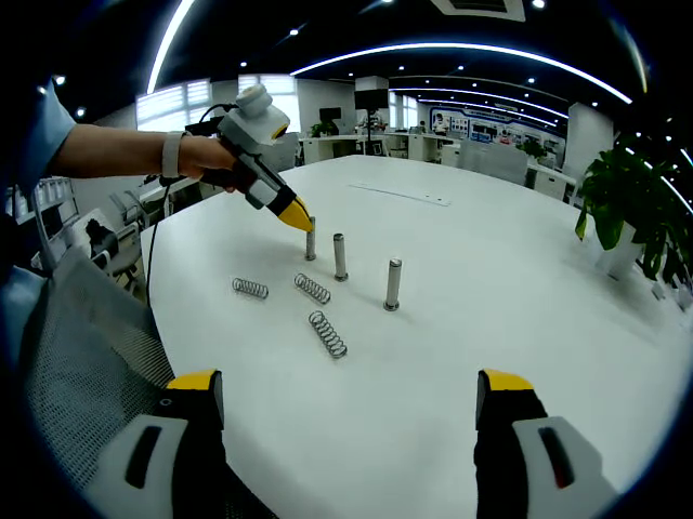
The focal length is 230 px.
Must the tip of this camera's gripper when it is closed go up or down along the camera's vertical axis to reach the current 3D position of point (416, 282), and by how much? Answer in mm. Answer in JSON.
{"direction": "up", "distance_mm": 43}

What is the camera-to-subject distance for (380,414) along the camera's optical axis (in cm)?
14.7

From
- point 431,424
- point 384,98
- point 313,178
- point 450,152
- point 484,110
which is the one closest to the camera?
point 431,424

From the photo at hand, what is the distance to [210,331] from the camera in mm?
216

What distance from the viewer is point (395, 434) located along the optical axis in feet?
0.436

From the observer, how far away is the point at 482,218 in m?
0.437

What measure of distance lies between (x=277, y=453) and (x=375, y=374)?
0.105m

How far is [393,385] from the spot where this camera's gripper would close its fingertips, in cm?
6.4

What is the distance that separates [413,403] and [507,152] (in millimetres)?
1460

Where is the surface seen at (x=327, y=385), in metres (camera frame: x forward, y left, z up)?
(0.171, 0.020, -0.098)

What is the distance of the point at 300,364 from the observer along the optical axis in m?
0.188

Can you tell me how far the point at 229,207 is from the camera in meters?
0.577

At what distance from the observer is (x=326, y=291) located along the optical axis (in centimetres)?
26.0

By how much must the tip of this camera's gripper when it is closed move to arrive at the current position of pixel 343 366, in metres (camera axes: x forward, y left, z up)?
(0.061, 0.010, -0.024)

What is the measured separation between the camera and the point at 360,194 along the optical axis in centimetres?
57.5

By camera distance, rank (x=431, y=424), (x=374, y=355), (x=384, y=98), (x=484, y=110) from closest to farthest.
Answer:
1. (x=431, y=424)
2. (x=374, y=355)
3. (x=384, y=98)
4. (x=484, y=110)

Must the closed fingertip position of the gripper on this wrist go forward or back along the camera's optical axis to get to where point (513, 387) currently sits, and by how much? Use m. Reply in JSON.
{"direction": "back", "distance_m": 0.055}

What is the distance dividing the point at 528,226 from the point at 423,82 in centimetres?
683.1

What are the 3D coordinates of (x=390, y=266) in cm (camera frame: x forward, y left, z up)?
(21.3, -3.7, 0.1)

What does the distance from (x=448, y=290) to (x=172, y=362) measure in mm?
332

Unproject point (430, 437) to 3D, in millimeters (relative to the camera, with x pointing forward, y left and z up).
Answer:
(127, -59, -126)

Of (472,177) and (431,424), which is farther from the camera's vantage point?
(472,177)

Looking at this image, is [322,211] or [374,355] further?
[322,211]

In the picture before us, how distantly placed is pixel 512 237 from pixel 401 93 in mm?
7667

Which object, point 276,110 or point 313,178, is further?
point 313,178

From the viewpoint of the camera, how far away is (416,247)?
345 millimetres

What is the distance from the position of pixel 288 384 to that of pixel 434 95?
26.914 feet
